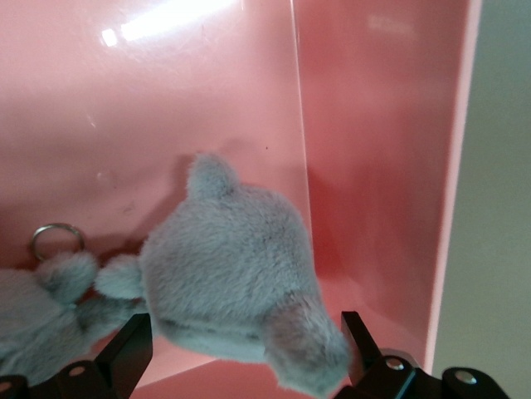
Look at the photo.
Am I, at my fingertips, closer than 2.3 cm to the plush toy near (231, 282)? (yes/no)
no
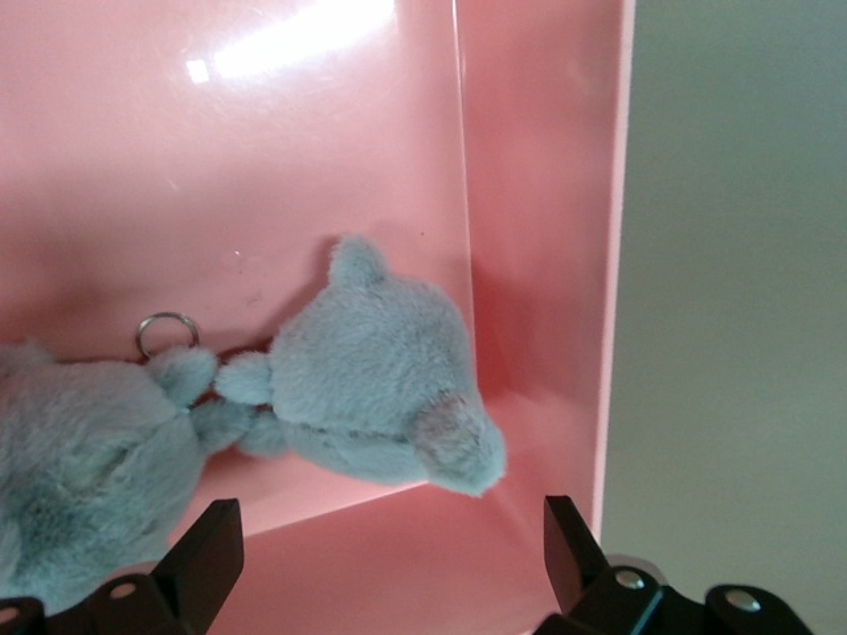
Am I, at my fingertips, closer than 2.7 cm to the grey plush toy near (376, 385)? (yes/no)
no
